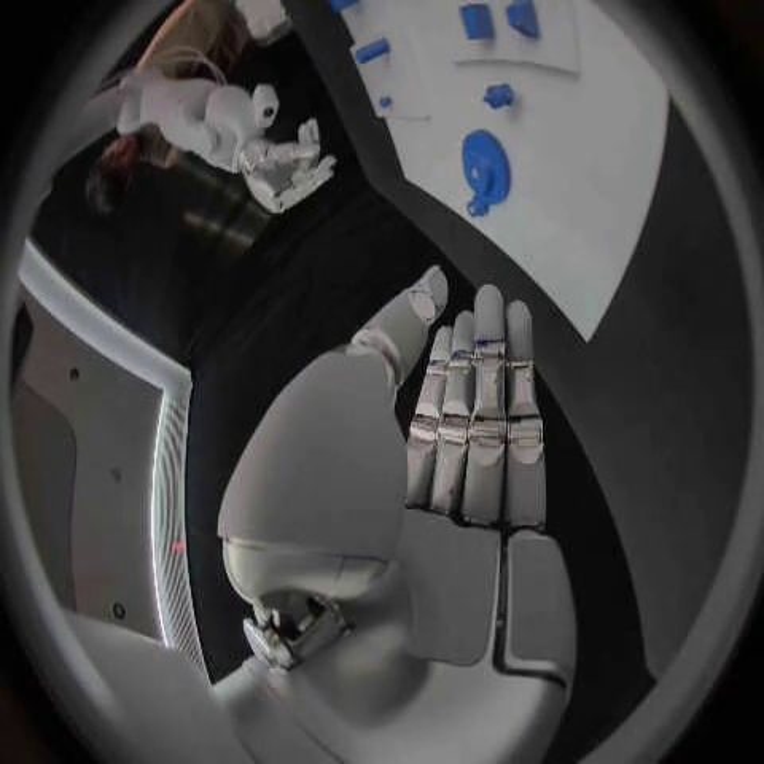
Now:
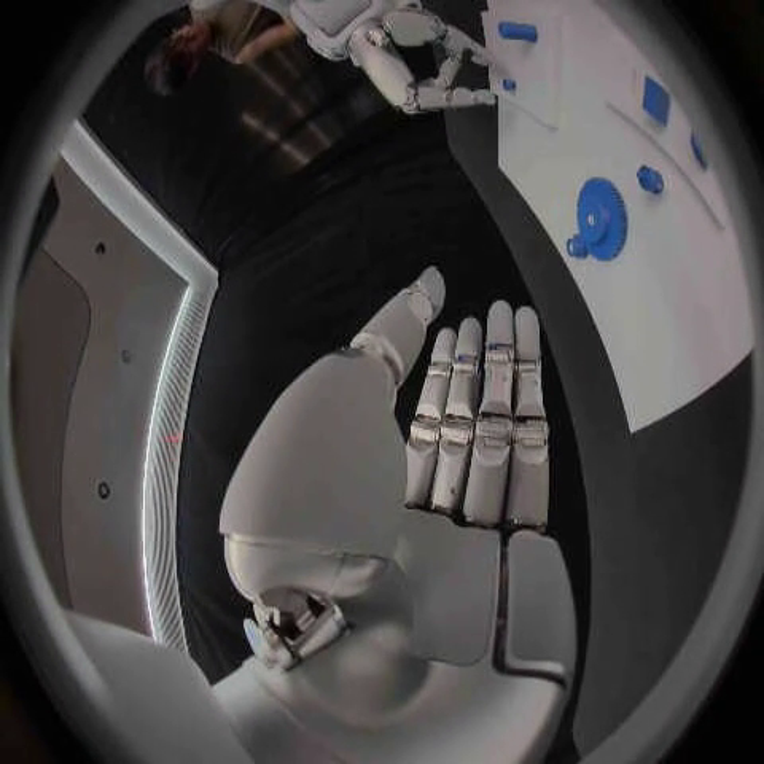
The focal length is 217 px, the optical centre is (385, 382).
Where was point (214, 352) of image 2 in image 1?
[199, 449]
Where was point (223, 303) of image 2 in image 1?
[200, 399]
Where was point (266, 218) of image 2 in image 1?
[225, 306]
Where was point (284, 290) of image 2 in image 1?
[253, 369]
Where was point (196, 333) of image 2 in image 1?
[180, 436]
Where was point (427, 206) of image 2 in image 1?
[366, 244]
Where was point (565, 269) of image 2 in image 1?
[479, 234]
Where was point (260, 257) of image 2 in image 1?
[226, 345]
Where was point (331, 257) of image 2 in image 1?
[290, 323]
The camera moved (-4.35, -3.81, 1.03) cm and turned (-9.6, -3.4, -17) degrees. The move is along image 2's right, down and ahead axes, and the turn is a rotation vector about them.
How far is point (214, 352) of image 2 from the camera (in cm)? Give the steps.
In image 1: (199, 449)
Lens distortion: too large to triangulate
Depth ~ 113.8 cm
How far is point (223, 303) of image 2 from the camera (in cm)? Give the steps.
In image 1: (200, 399)
Lens distortion: too large to triangulate
Depth ~ 125.3 cm
